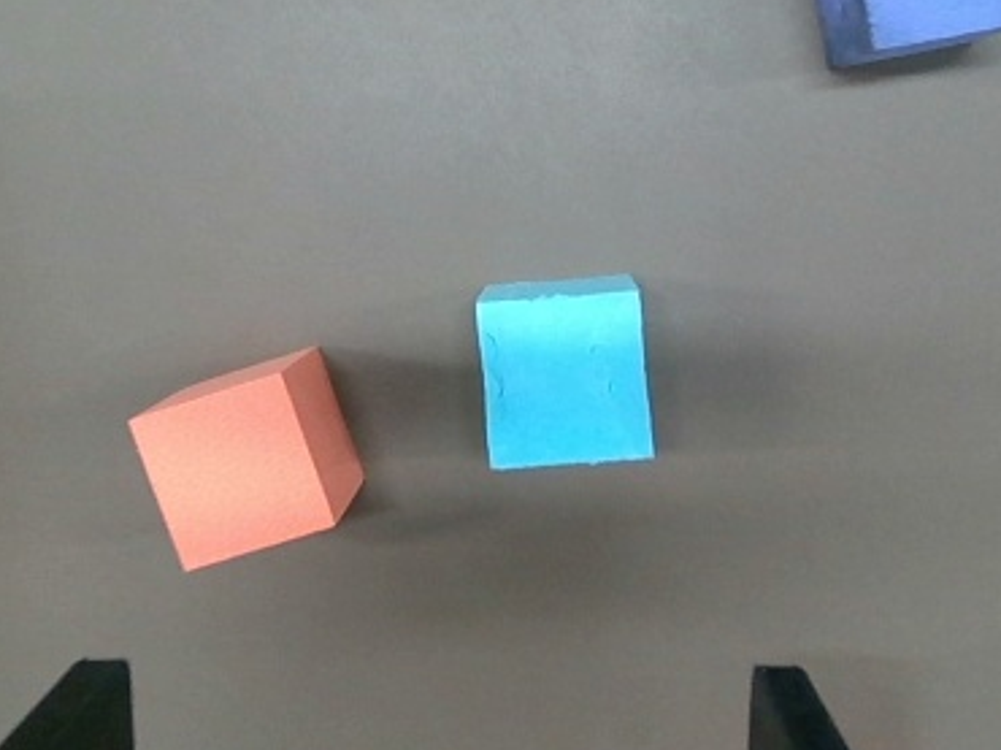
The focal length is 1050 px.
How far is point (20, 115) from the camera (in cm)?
42.4
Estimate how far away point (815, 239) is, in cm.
41.9
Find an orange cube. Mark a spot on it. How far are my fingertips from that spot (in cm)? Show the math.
Where the fingertips would meet: at (445, 690), depth ≈ 16.4 cm
Orange cube: at (247, 458), depth ≈ 37.4 cm
Ahead = object depth - fingertip depth = 37.4 - 16.4 = 21.0 cm
Right of the fingertips ≈ -8.4 cm
Down from the fingertips ≈ -0.3 cm
Straight-line distance = √(ahead² + right² + down²) = √(21.0² + (-8.4)² + (-0.3)²) = 22.6 cm
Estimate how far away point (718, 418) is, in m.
0.43
